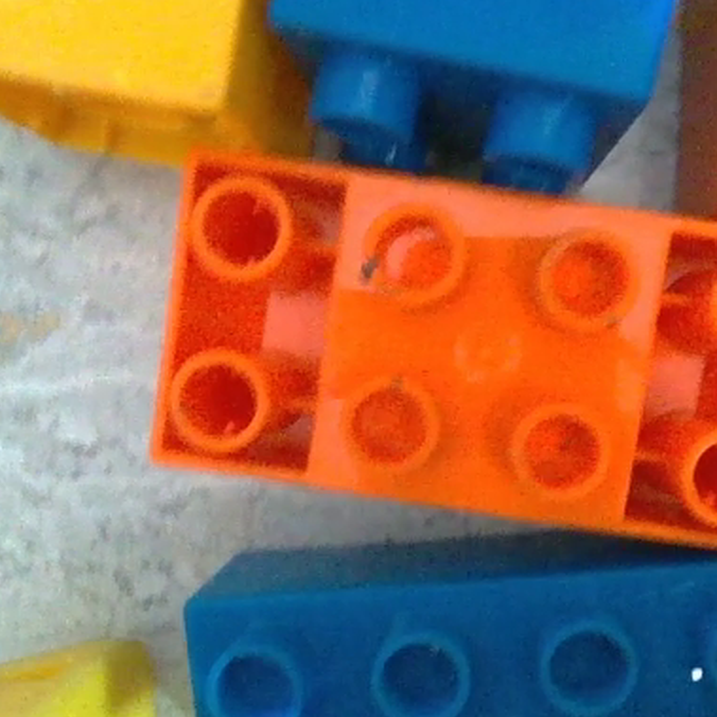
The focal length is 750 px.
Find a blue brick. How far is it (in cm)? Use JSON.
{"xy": [509, 53], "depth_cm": 5.9}
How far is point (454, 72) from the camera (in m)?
0.061
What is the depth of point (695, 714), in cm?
7.3
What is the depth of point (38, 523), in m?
0.093
